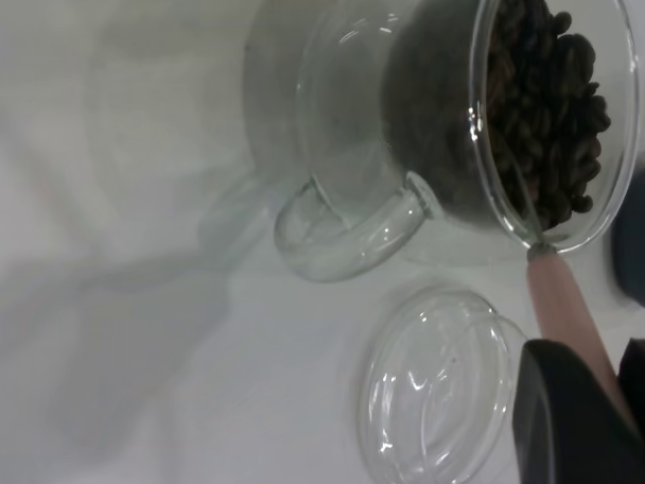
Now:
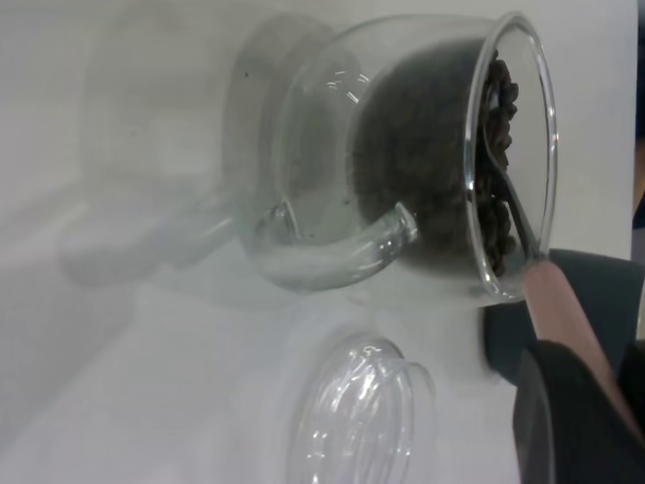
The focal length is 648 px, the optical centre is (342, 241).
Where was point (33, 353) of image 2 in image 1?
[64, 362]
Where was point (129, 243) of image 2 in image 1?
[148, 245]
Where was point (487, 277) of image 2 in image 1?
[521, 243]
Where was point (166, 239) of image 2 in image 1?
[187, 234]
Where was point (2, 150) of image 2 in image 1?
out of view
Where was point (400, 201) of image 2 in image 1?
[413, 170]
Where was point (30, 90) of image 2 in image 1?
[14, 123]
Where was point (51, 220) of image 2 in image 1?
[59, 239]
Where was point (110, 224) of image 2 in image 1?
[123, 231]
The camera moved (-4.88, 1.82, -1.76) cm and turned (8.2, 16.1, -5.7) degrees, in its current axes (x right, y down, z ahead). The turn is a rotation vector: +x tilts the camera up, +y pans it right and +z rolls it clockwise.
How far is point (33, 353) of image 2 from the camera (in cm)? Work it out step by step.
Match in image 1: (64, 362)
Lens distortion: small
With the camera's turn undone = (64, 362) rotated by (-8.2, -16.1, 5.7) degrees = (-226, 450)
Shift in x = -226 - 33 = -259 px
Pixels from centre = -226 - 342 = -568 px
Depth = (focal length * move right - pixels from centre * move ahead) / shift = (648 * (-4.88) - (-568) * (-1.76)) / (-259) = (-3162.24 - 999.68) / (-259) = -4161.92 / (-259) = 16.1 cm
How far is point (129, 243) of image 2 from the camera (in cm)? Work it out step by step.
Match in image 1: (148, 245)
Lens distortion: small
With the camera's turn undone = (148, 245) rotated by (-8.2, -16.1, 5.7) degrees = (-83, 314)
Shift in x = -83 - 129 = -212 px
Pixels from centre = -83 - 342 = -425 px
Depth = (focal length * move right - pixels from centre * move ahead) / shift = (648 * (-4.88) - (-425) * (-1.76)) / (-212) = (-3162.24 - 748) / (-212) = -3910.24 / (-212) = 18.4 cm
